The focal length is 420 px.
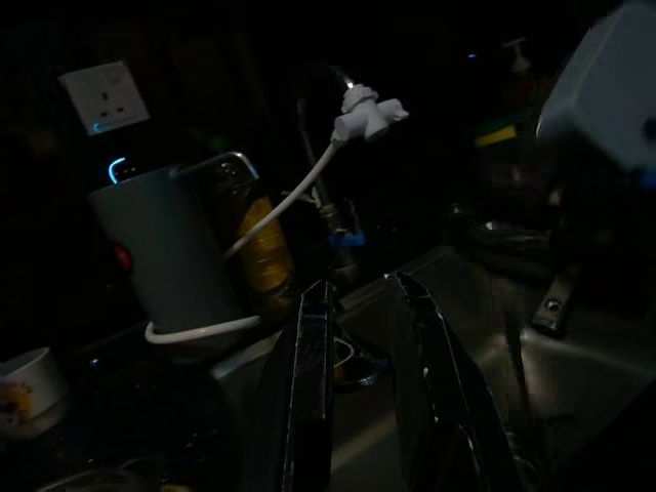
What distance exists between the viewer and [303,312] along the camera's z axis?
92mm

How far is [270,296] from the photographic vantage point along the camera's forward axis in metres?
0.633

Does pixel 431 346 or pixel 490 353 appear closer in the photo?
pixel 431 346

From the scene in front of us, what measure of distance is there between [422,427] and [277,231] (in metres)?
0.567

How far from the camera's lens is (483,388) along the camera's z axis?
0.235ft

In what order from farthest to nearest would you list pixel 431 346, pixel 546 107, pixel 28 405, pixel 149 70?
pixel 149 70 → pixel 28 405 → pixel 546 107 → pixel 431 346

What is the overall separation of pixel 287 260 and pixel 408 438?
0.577 metres

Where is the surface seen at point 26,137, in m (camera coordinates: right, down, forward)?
(-0.392, -0.132, 0.529)

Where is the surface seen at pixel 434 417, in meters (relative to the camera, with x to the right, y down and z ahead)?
(0.016, 0.028, 0.066)

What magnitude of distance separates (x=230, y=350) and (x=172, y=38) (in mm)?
440

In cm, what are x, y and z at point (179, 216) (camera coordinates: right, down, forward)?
(-18.6, -3.0, 50.4)

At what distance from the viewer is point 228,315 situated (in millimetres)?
543

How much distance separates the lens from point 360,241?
24.19 inches

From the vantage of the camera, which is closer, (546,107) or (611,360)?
(546,107)

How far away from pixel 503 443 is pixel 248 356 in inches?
20.62

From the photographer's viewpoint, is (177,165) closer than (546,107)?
No

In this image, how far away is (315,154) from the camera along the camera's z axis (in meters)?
0.639

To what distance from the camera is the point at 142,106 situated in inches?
22.66

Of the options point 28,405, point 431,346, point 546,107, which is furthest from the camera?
point 28,405

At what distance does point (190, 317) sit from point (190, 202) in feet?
0.467

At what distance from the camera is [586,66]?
121mm

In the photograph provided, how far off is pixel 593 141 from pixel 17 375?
0.579m

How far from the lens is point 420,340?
0.261ft
